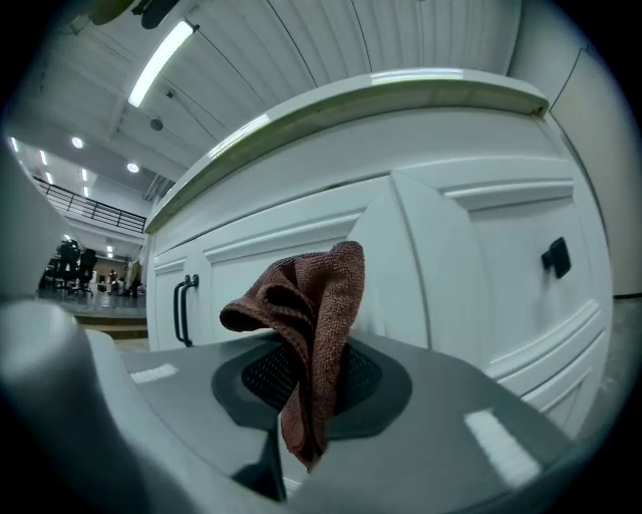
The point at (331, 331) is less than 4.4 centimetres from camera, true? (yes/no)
No.

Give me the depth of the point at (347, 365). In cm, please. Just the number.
7.5

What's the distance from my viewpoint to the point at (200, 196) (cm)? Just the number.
23.7

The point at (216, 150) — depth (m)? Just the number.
0.190

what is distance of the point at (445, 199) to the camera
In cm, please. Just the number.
9.6

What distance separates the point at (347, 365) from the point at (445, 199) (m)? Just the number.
0.138

